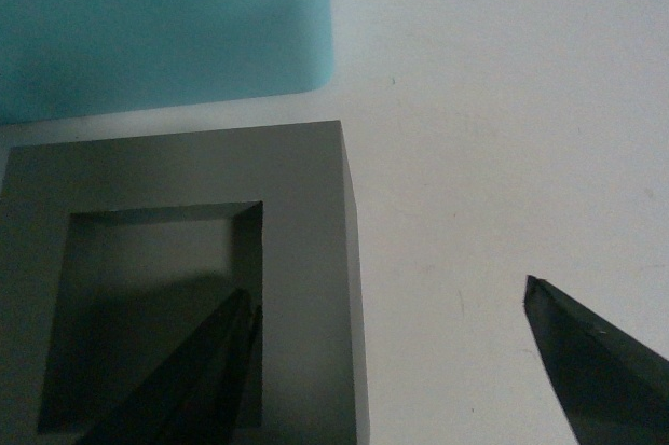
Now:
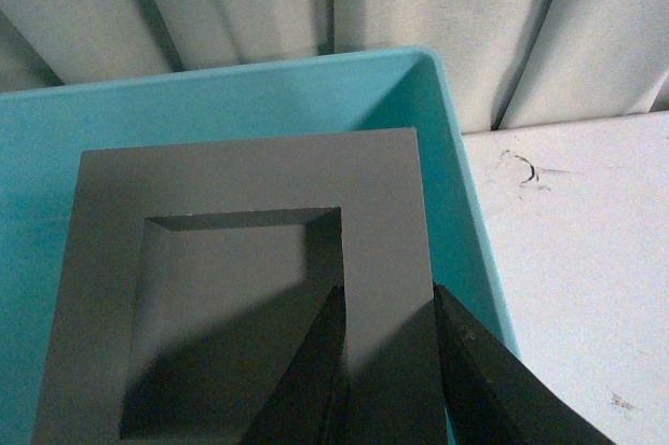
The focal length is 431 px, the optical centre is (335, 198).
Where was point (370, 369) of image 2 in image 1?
moved
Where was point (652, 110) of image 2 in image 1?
out of view
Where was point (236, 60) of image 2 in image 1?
out of view
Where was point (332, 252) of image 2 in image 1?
moved
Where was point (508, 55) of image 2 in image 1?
out of view
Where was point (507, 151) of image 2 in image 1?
out of view
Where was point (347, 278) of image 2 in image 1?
moved
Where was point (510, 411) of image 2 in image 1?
on the gripper
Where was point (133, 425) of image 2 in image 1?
on the gripper
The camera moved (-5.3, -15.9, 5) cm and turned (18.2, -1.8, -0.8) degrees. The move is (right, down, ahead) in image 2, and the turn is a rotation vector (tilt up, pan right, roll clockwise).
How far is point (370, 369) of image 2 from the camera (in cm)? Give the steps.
Same point in image 1: it moved, so can't triangulate
Depth by eye ≈ 8.5 cm
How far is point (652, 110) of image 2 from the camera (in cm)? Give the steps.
Same point in image 1: out of view, so can't triangulate
Depth by eye ≈ 31.1 cm
